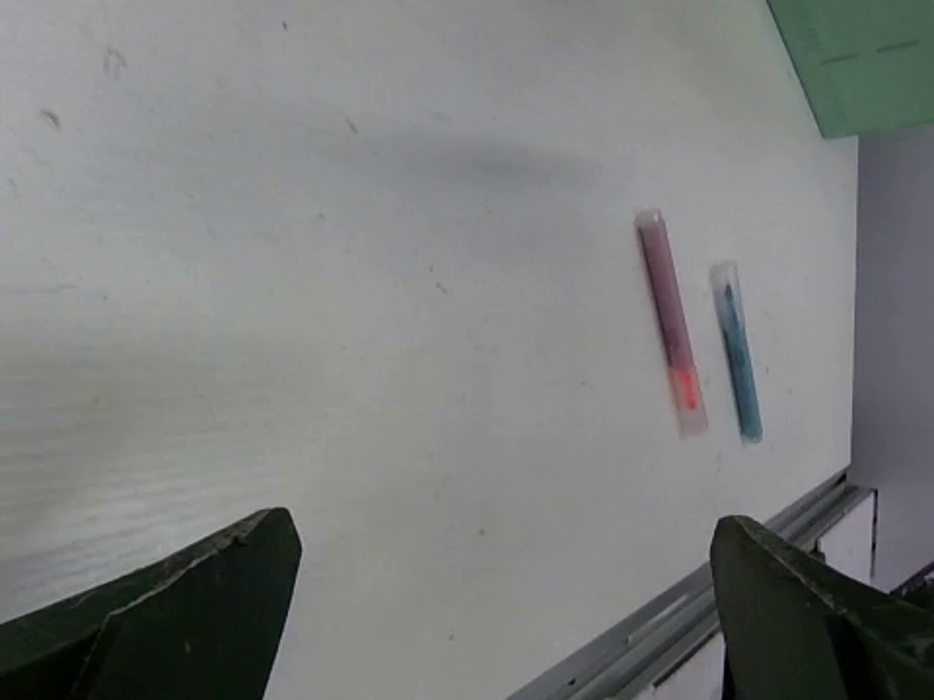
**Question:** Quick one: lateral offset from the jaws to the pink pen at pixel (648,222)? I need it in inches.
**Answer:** Maybe 2.3 in right.

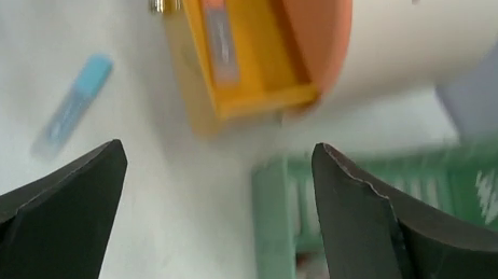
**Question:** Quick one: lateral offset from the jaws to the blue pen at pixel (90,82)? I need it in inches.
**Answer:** Maybe 5.6 in left.

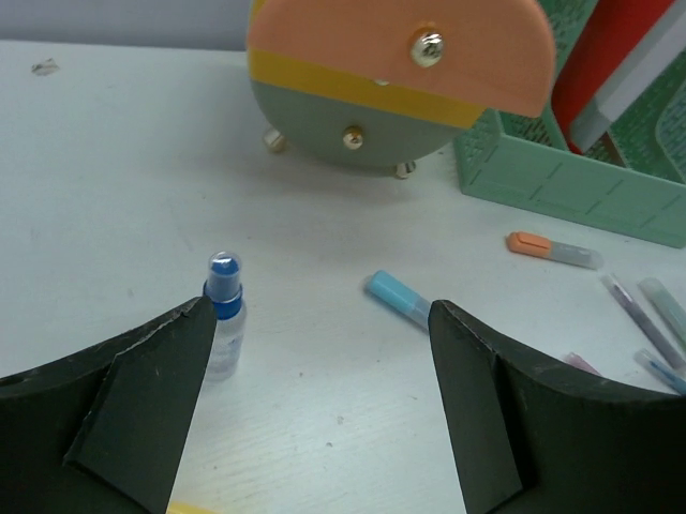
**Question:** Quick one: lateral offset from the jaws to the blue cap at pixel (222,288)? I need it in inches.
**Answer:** Maybe 2.1 in left.

